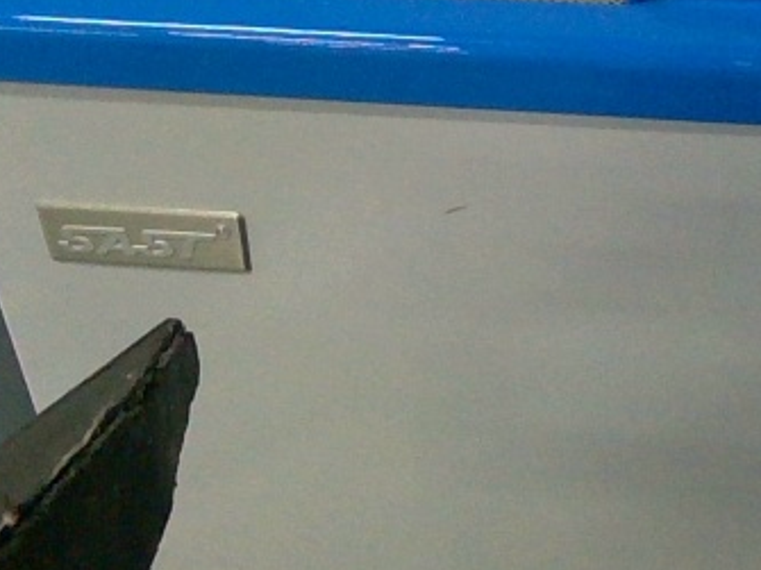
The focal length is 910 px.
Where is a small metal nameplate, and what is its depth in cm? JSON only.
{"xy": [82, 235], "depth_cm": 29.5}
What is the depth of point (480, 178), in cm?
27.4
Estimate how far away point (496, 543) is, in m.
0.356
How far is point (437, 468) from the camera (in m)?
0.337
